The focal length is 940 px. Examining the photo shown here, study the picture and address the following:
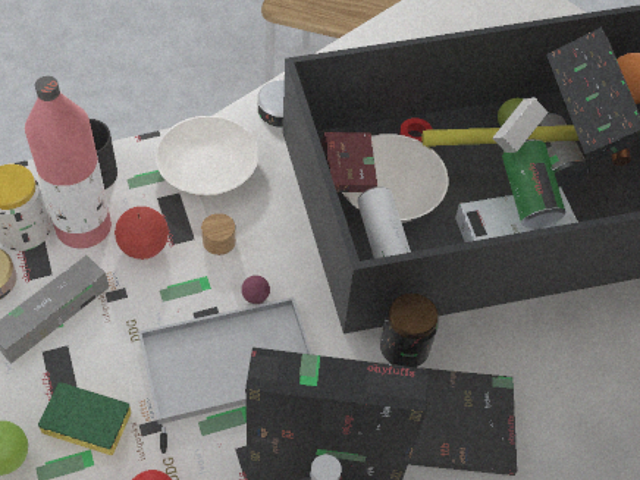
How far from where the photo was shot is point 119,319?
136.0 centimetres

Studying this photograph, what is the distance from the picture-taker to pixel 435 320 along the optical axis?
4.187ft

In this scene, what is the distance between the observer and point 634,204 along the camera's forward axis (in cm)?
153.5

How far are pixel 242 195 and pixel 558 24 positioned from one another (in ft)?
1.881

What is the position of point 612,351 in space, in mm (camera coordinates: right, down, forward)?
(422, 162, 1379)

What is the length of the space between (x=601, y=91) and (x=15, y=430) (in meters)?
0.972

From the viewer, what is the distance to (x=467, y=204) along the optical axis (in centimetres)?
146.8

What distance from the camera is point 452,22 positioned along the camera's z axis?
176.7 centimetres

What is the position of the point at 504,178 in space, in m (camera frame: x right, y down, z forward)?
(0.300, -0.100, 1.552)

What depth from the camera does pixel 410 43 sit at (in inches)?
58.39

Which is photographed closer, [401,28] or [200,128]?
[200,128]

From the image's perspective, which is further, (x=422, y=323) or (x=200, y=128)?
(x=200, y=128)

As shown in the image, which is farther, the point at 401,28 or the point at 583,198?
the point at 401,28

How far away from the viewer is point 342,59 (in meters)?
1.469

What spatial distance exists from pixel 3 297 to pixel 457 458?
693 mm

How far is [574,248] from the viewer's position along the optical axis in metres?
1.331

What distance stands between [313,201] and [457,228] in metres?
0.238
